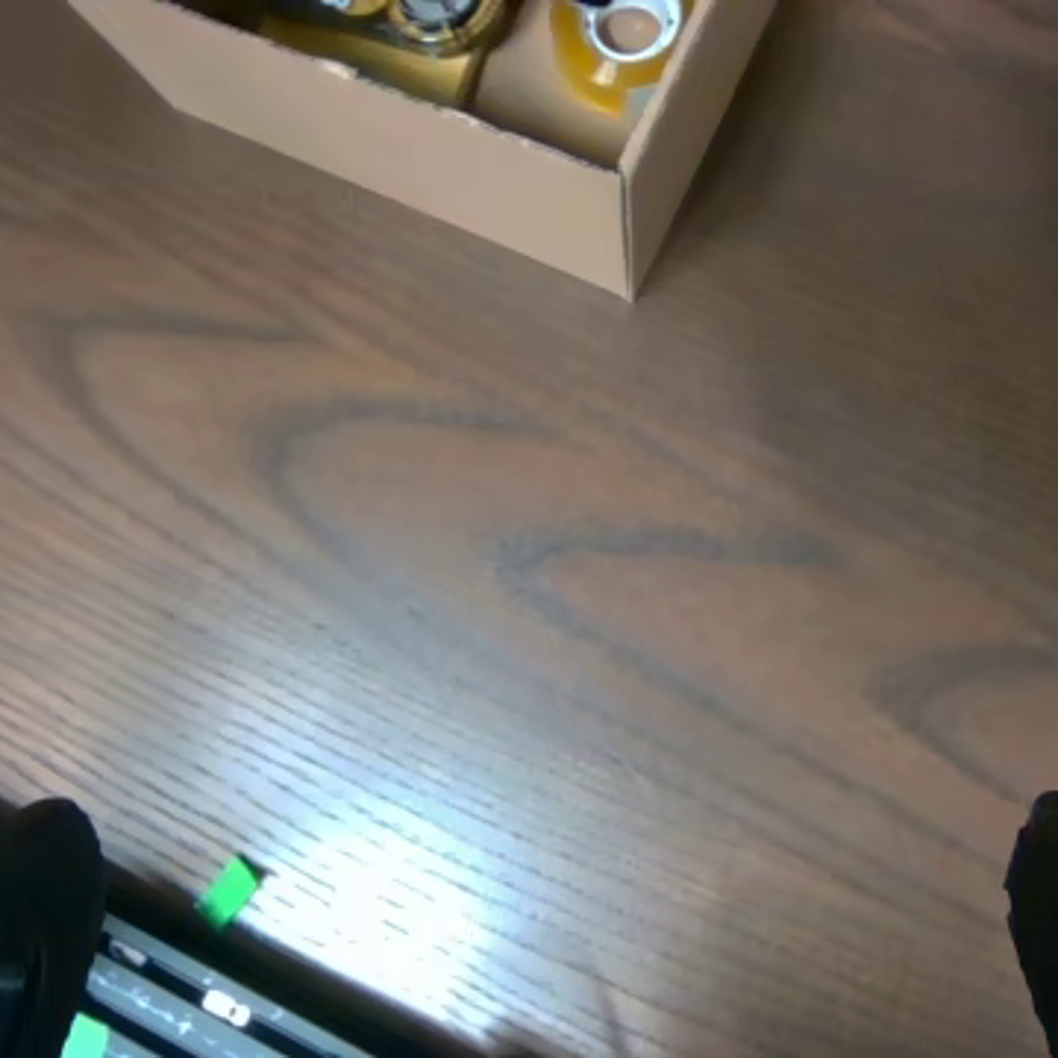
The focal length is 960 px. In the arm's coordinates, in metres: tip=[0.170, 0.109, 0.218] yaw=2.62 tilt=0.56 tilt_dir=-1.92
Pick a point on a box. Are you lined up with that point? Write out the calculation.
Box: at (580, 210)
Spot straight below the gripper: (616, 711)
Offset right in the picture ≈ -0.007 m
Offset up in the picture ≈ 0.145 m
Picture right, in the arm's axes = (cos(yaw), sin(yaw)) = (cos(2.62), sin(2.62)) = (-0.867, 0.498)
Picture up, in the arm's axes = (-sin(yaw), cos(yaw)) = (-0.498, -0.867)
Move = offset right · picture right + offset up · picture up = -0.007 · (-0.867, 0.498) + 0.145 · (-0.498, -0.867) = (-0.066, -0.129) m
Target = tip + move = (0.170, 0.109) + (-0.066, -0.129) = (0.104, -0.020) m
Length of the move = √((-0.066)² + (-0.129)²) = 0.145 m
Lined up (within 0.02 m)? 0.145 ≥ 0.02, so no
